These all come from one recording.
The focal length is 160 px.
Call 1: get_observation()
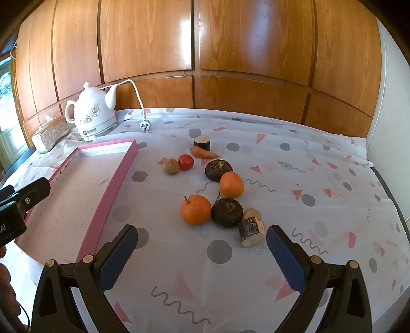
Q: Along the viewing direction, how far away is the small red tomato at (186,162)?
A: About 28.4 cm.
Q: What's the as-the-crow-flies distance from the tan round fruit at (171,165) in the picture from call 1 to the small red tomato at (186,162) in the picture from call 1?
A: About 2.7 cm.
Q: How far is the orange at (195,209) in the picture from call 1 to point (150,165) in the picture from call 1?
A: About 16.1 cm.
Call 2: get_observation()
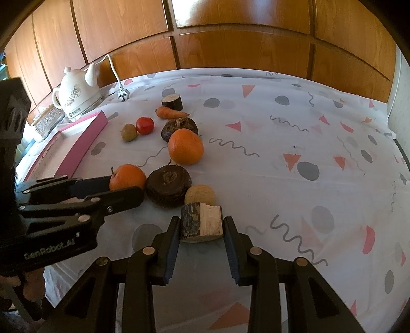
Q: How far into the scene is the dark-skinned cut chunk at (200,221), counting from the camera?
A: About 10.3 cm.
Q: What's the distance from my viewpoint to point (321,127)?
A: About 20.5 cm.
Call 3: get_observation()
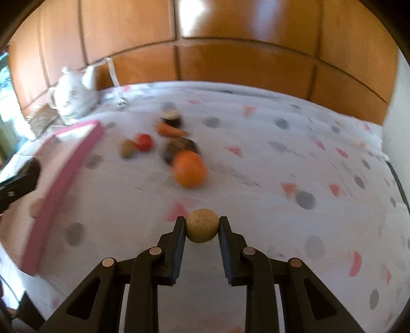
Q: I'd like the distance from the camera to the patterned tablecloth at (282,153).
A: About 22.5 cm.
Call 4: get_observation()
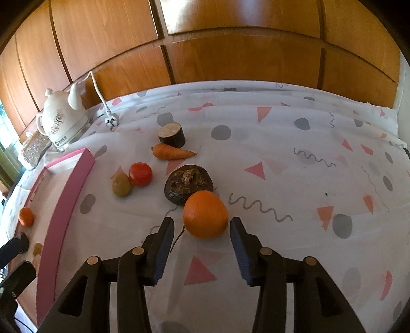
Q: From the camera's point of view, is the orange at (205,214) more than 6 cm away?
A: Yep.
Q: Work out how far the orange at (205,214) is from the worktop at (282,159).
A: About 13.0 cm.
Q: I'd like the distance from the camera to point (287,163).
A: About 17.5 cm.
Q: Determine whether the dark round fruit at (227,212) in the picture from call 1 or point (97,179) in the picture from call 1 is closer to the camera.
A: The dark round fruit at (227,212) in the picture from call 1.
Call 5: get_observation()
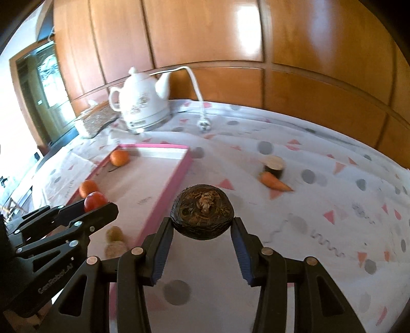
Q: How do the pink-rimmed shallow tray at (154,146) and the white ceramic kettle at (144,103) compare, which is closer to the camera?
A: The pink-rimmed shallow tray.
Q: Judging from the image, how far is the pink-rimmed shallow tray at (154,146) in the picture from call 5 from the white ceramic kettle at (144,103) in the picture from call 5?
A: About 17.0 cm.
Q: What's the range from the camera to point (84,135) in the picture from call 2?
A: About 21.5 cm.
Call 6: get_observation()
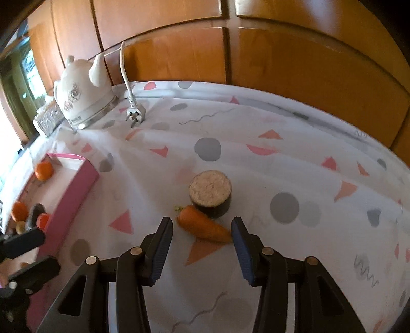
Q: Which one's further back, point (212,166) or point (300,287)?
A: Point (212,166).
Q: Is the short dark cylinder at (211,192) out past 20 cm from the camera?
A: Nope.
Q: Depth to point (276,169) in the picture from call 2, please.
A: About 16.2 cm.
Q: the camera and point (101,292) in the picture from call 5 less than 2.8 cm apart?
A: Nope.
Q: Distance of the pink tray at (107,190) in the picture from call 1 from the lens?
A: About 20.7 cm.
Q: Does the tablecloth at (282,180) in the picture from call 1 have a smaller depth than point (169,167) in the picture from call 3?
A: Nope.
